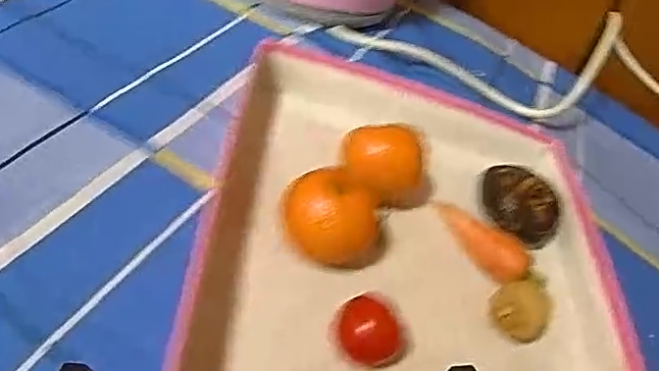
> To list the orange located at (328, 212) ahead of the carrot when naming things across the image from one edge to the other, which edge, left or right, do you begin at?
left
> Would moving the carrot a bit to the right, as the camera sees it, bring it sideways closer to the orange located at (328, 212)?
no
> To keep a napkin apart from the dark wrinkled fruit located at (518, 198), which side of the photo, left or right, should it be placed on?
left
> If the wrist turned the camera toward the dark wrinkled fruit located at (518, 198), would it be turning right or left?
right
